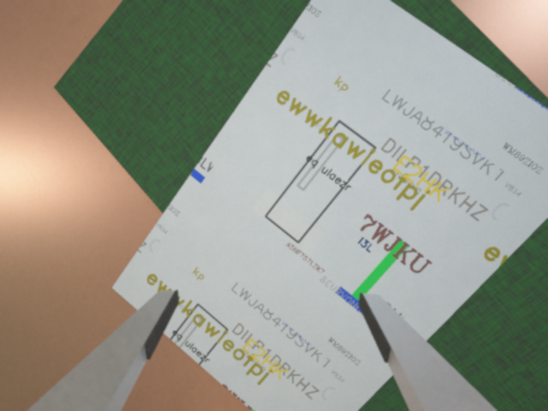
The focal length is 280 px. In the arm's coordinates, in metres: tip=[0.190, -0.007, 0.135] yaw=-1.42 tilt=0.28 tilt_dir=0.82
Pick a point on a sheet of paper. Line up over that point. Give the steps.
Sheet of paper: pixel (343, 206)
Where the gripper would land: (293, 244)
Error right in the picture ≈ 0.035 m
Error up in the picture ≈ 0.029 m
Picture right, in the arm's axes = (cos(yaw), sin(yaw)) = (cos(-1.42), sin(-1.42)) = (0.150, -0.989)
Picture up, in the arm's axes = (-sin(yaw), cos(yaw)) = (0.989, 0.150)
Move = error right × picture right + error up × picture up = 0.035 × (0.150, -0.989) + 0.029 × (0.989, 0.150) = (0.034, -0.030) m
Goal = tip + move = (0.190, -0.007) + (0.034, -0.030) = (0.224, -0.037) m
Distance to move = √(0.034² + (-0.030)²) = 0.045 m
Lined up before the move (within 0.02 m)? 0.045 ≥ 0.02, so no
